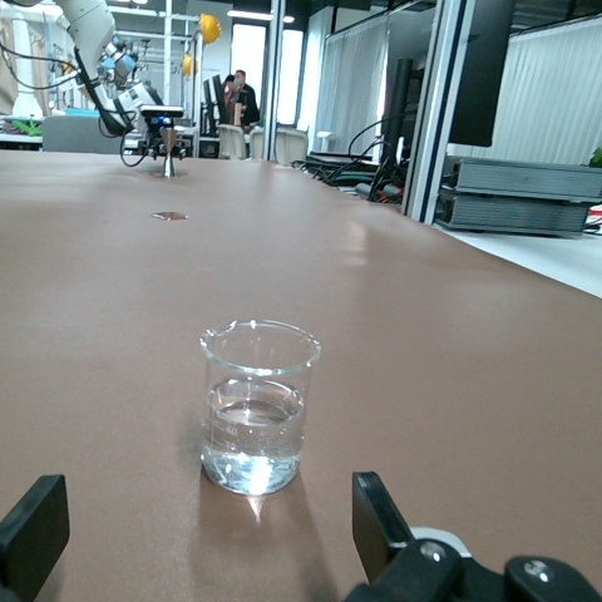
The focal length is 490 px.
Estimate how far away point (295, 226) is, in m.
0.74
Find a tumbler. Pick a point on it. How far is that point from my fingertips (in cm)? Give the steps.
Where the fingertips would meet: pixel (211, 479), depth ≈ 16.4 cm
Tumbler: pixel (258, 408), depth ≈ 19.1 cm
Forward = object depth − fingertip depth = 19.1 − 16.4 = 2.7 cm
Right of the fingertips ≈ 1.7 cm
Down from the fingertips ≈ -1.8 cm
Straight-line distance = √(forward² + right² + down²) = √(2.7² + 1.7² + (-1.8)²) = 3.7 cm
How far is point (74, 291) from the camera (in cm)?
41.5
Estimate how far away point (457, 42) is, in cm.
68.6
